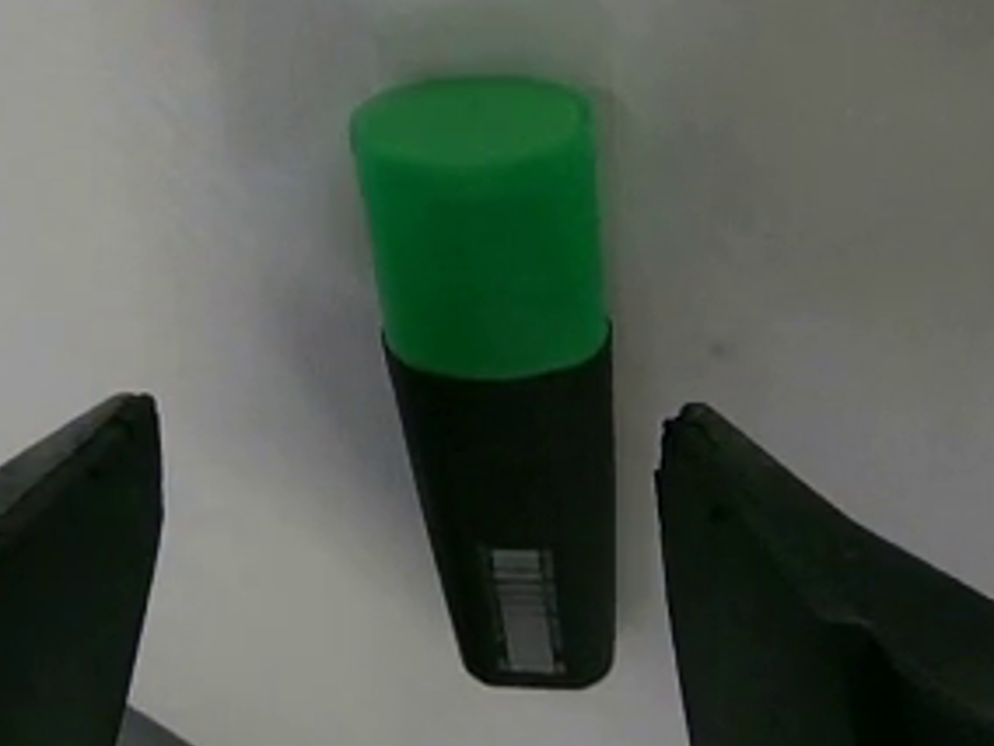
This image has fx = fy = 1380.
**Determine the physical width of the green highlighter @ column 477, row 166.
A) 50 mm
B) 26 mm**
B

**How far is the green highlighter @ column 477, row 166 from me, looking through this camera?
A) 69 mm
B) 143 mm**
B

